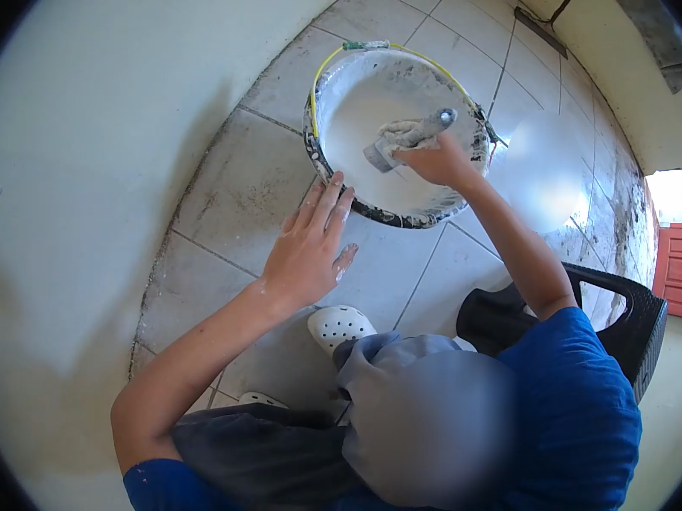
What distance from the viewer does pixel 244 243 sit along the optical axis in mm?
515

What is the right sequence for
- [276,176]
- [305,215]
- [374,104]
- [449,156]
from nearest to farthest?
[449,156] → [305,215] → [374,104] → [276,176]

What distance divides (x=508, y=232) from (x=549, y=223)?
2.028ft

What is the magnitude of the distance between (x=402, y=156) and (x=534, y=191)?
24.18 inches

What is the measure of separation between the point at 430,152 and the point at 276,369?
51.9 cm

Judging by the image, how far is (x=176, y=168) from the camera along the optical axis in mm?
410

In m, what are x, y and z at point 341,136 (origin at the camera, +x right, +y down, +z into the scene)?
(0.000, -0.209, 0.427)

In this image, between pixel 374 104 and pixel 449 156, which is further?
pixel 374 104

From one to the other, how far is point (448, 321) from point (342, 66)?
1.907ft

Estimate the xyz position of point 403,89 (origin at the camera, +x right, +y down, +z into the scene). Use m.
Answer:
(0.113, -0.309, 0.405)

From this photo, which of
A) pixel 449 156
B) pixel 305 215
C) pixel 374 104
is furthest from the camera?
pixel 374 104

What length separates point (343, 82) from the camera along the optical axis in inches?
13.70

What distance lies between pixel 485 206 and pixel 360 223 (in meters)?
0.31

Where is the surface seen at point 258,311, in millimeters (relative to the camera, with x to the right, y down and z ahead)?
(-82, 56, 248)

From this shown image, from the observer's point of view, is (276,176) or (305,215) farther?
(276,176)

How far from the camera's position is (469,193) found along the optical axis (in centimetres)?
26.3

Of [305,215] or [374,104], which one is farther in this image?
[374,104]

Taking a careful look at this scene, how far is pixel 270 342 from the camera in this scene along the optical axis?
528 millimetres

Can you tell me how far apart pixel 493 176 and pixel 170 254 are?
2.710 ft

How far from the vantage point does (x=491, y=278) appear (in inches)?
23.75

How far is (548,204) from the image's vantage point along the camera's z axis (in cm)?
64.1

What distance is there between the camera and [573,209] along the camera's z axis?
66.0 cm

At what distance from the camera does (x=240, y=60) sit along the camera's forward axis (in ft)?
1.25
